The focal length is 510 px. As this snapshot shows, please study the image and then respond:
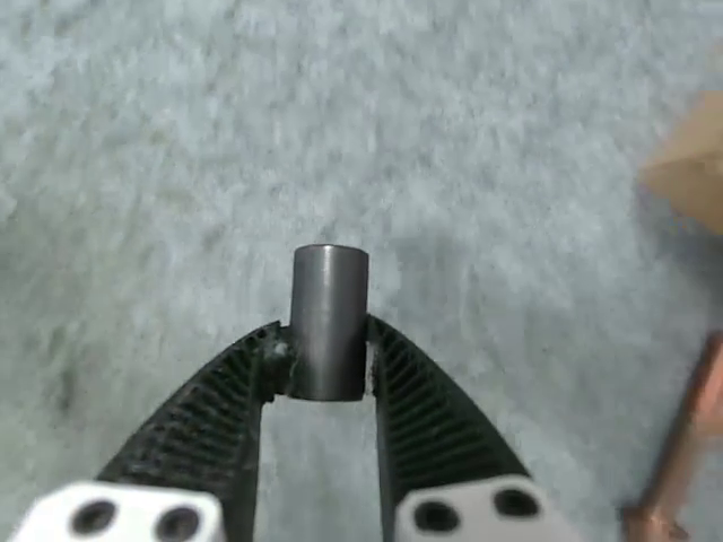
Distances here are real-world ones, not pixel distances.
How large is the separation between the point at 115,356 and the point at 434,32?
0.146m

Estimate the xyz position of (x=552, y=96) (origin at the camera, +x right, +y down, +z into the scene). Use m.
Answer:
(0.059, -0.050, 0.155)

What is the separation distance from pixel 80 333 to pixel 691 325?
0.647 feet

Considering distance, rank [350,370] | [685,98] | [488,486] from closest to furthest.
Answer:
1. [488,486]
2. [350,370]
3. [685,98]

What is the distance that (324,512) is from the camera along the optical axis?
17.5 cm

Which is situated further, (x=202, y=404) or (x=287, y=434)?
(x=287, y=434)

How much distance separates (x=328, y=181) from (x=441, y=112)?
4.1cm

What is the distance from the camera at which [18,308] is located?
173 millimetres

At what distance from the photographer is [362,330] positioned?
0.392ft

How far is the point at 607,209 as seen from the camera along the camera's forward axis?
15.7cm

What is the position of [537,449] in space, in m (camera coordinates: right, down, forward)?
(0.059, 0.061, 0.167)

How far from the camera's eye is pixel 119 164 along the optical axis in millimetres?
166

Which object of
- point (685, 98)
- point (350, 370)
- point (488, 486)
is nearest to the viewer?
point (488, 486)

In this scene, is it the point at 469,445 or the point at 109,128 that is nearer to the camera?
the point at 469,445

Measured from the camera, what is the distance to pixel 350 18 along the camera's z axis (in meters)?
0.157

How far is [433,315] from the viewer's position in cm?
16.5

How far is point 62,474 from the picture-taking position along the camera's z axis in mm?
179

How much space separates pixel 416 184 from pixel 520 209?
3.3 centimetres

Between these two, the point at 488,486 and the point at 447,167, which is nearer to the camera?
the point at 488,486

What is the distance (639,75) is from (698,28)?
21 millimetres

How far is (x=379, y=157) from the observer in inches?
6.33

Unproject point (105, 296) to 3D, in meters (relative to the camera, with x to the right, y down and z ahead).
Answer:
(-0.083, 0.011, 0.171)

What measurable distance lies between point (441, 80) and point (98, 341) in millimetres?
140
